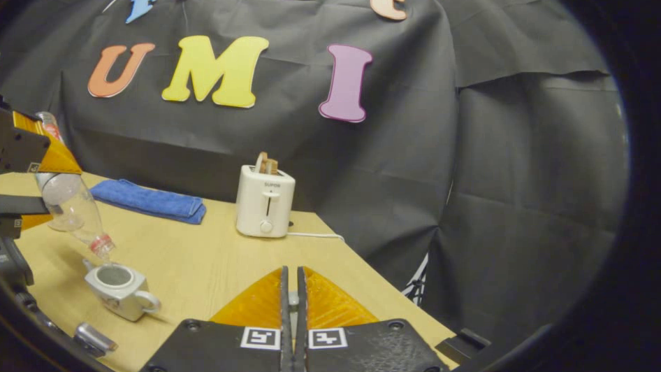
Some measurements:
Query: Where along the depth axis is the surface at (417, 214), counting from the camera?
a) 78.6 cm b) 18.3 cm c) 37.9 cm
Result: a
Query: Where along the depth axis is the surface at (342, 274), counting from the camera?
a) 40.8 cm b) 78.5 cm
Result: a
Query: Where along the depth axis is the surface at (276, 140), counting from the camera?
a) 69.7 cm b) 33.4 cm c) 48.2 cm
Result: a
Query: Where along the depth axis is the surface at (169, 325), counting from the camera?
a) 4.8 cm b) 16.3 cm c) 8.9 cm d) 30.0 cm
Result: b
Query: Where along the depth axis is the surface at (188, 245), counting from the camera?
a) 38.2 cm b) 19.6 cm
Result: a
